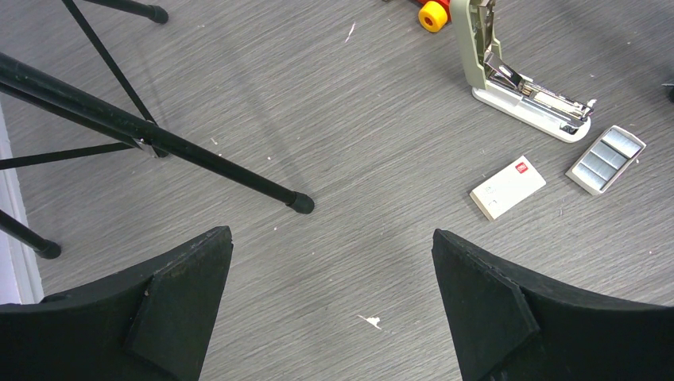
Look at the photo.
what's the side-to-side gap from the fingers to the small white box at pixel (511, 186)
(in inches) Right: 6.1 inches.
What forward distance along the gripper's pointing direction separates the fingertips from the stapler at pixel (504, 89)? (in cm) 17.8 centimeters.
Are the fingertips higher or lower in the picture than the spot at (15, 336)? Higher.
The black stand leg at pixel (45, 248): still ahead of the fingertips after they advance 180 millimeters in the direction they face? No.
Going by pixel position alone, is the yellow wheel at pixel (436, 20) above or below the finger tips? Above.
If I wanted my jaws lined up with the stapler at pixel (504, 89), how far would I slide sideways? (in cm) Right: 15.0 centimeters.
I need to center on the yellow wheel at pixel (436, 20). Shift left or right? Right.
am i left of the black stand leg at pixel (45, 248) No.
